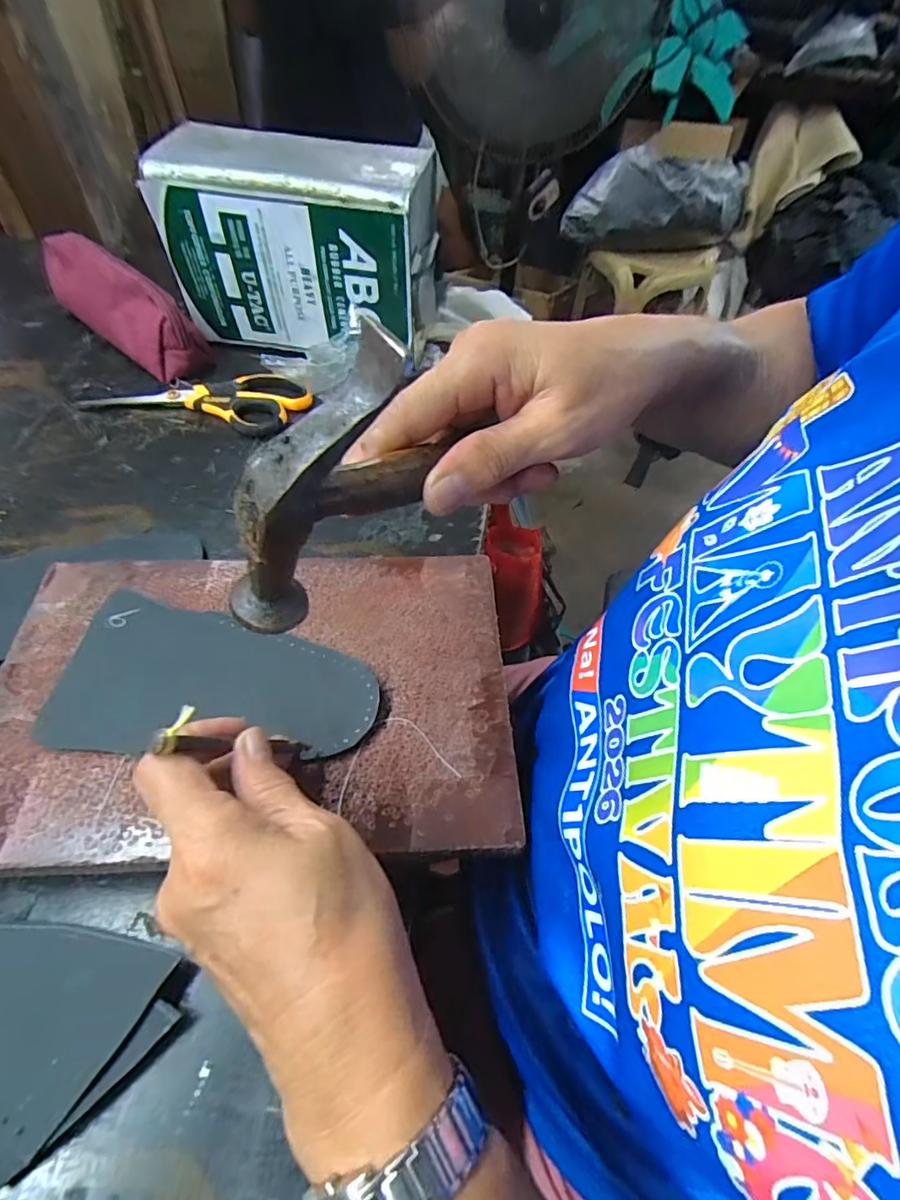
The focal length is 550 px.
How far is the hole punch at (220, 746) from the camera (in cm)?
23.4
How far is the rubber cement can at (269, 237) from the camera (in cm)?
52.2
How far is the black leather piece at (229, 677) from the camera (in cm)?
29.3
